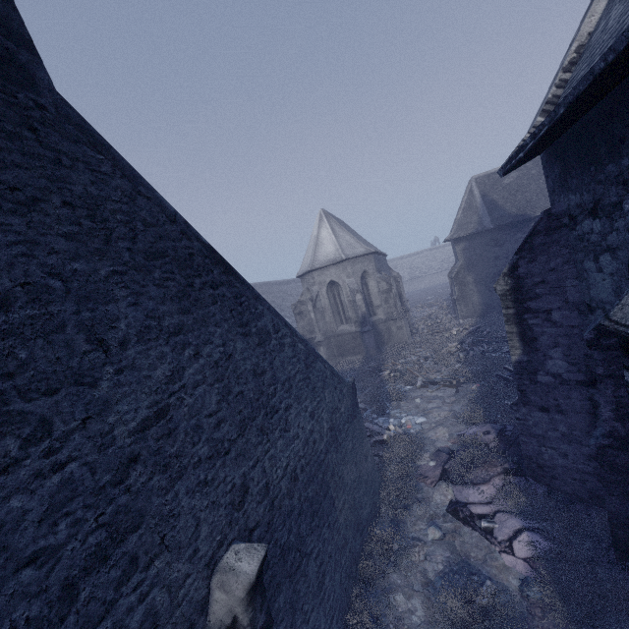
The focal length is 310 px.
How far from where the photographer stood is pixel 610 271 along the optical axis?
177 inches

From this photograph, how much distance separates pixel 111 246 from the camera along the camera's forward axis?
10.2ft

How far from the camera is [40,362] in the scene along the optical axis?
2.37 m

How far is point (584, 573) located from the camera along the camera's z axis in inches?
199

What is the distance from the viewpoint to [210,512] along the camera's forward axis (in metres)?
3.46

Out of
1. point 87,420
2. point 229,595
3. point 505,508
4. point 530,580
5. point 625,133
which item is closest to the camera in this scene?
point 87,420

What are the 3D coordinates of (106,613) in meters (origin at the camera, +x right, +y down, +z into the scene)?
(-1.59, 2.29, 2.40)

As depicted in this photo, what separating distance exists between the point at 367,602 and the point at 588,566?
3.68 metres

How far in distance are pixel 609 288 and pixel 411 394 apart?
11051 mm

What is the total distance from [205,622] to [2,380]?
2.99 m

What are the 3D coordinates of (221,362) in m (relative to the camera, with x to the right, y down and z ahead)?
(-1.22, 0.63, 4.14)

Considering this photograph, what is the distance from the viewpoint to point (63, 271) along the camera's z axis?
266 centimetres

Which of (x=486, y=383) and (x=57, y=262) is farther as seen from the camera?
(x=486, y=383)

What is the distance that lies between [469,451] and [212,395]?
28.2 ft

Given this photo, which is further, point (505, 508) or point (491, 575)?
point (505, 508)

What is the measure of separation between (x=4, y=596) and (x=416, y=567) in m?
6.72

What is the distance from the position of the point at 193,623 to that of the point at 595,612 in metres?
5.74

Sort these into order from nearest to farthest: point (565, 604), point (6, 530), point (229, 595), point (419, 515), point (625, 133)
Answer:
point (6, 530) < point (229, 595) < point (625, 133) < point (565, 604) < point (419, 515)

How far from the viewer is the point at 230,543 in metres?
3.62

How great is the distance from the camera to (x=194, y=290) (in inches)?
157

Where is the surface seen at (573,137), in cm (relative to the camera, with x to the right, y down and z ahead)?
(380, -260, 461)

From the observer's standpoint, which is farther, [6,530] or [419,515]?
[419,515]

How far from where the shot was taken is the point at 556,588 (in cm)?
506
